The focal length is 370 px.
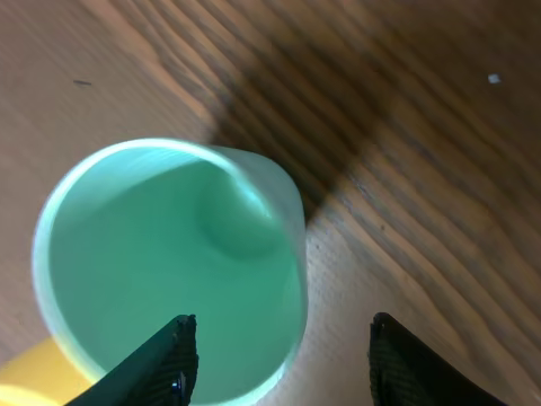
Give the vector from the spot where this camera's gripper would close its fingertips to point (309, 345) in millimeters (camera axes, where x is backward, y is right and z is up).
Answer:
(-94, 20, -40)

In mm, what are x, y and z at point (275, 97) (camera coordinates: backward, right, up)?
(-164, 2, 47)

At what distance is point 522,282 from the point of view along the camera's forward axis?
6.37 inches

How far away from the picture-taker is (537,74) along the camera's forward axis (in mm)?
143

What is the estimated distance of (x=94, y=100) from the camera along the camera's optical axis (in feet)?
0.592

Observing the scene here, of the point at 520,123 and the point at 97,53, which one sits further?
the point at 97,53

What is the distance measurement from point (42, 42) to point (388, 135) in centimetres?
17.1

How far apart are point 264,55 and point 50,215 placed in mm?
109

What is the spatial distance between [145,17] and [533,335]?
0.231m

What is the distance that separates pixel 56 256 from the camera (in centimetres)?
10.2

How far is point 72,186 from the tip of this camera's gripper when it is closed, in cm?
6.4

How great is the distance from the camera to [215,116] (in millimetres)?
171

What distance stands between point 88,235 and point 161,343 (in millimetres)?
53

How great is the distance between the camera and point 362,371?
0.186 meters

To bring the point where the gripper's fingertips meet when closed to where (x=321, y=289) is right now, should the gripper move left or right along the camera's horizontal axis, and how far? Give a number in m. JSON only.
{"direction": "right", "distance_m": 0.025}

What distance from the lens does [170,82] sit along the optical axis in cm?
17.1

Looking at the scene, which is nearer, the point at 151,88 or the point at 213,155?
the point at 213,155

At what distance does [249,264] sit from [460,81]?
0.399ft

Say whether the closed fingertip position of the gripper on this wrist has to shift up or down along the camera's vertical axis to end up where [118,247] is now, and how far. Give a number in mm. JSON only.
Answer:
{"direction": "up", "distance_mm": 19}

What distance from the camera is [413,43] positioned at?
0.489ft

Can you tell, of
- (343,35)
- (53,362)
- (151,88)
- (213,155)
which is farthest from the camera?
(151,88)

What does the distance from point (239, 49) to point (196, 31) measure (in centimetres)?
2.1

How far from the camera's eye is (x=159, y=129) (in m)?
0.177

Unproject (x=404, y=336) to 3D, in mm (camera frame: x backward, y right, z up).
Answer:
(-84, 31, -31)

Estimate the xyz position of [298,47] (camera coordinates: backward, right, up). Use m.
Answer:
(-0.158, 0.012, 0.067)

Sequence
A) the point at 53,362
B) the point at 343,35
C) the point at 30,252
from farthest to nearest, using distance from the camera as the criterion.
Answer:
the point at 30,252, the point at 343,35, the point at 53,362
